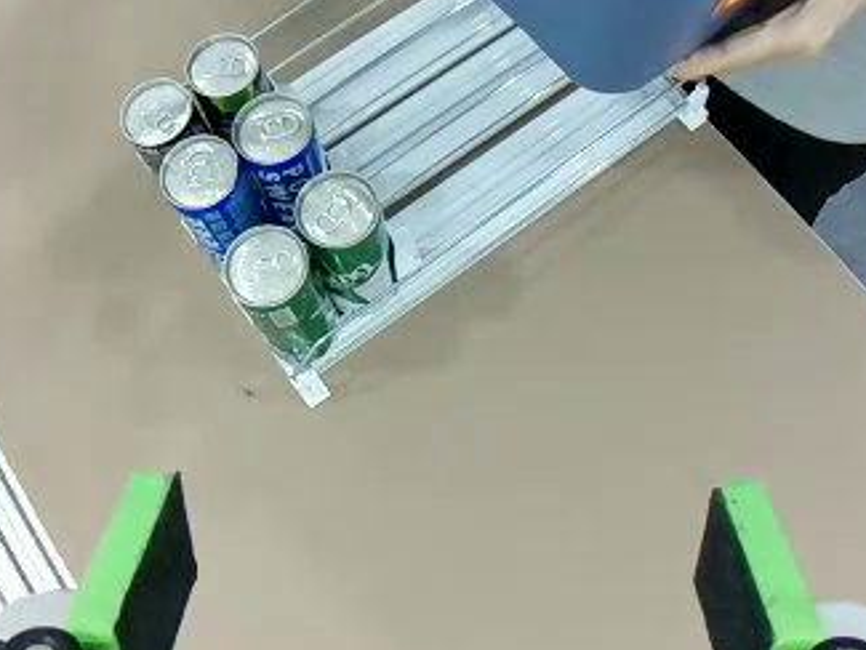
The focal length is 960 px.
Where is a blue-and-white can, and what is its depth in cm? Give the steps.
Position in the image: (275, 137)
Edge pixels: (252, 172), (318, 142)
Size in pixels = sqrt((318 - 252)^2 + (172 - 142)^2) = 72 px
Actual size ≈ 4.5 cm
Distance = focal length * actual size / size in pixels = 960 * 4.5 / 72 = 60.0 cm
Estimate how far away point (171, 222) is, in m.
0.732
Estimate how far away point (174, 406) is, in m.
0.675
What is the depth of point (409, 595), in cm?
61.5
